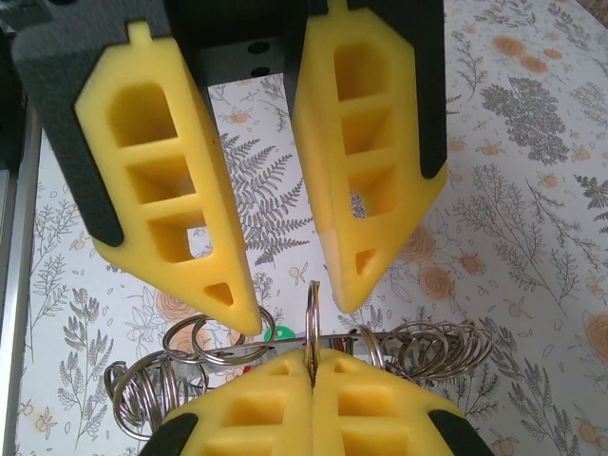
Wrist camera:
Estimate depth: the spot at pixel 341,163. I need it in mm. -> Roughly 75 millimeters from the viewpoint.
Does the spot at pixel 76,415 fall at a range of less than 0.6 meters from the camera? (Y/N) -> Y.
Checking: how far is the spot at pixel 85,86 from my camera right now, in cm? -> I'd estimate 6.3 centimeters.
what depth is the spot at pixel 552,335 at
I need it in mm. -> 286 millimeters.
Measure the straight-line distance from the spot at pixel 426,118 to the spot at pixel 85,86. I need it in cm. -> Straight line: 6.3 centimeters.
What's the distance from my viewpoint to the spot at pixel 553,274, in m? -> Looks like 0.312 meters.
